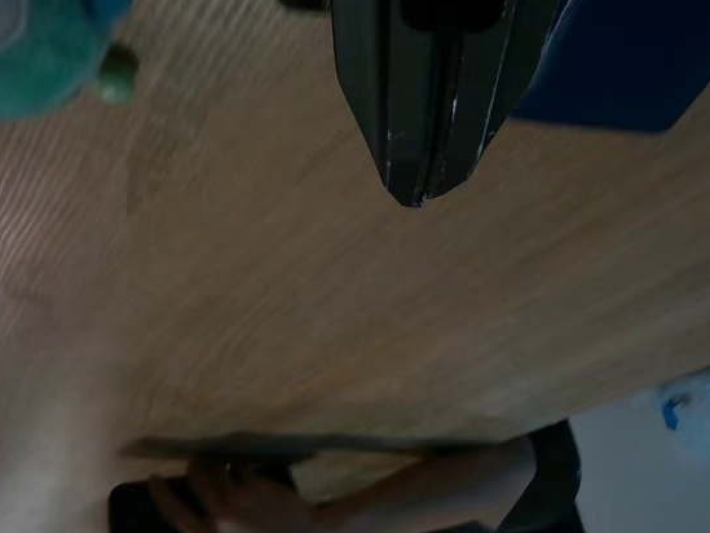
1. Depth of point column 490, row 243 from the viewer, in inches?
9.4in
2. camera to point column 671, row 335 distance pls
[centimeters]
34.2cm
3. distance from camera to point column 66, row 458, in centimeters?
41.9cm
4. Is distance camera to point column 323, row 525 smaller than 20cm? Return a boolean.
false
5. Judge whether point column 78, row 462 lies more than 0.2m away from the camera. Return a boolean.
true
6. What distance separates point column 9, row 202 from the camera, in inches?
7.8in
